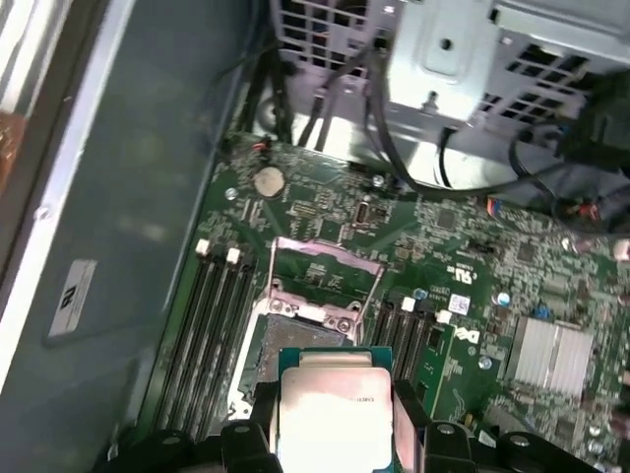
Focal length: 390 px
(1) What depth does the camera see the cpu cover seen at (322, 279) at?
Solution: 26 cm
(2) Distance to the point at (470, 213) exceeds distance to the point at (65, 242) by how much?
Solution: 13 cm
(3) What's the camera depth reading for the point at (520, 371)?
Solution: 25 cm
(4) distance the point at (367, 311) and the cpu cover seen at (322, 279)
Solution: 4 cm
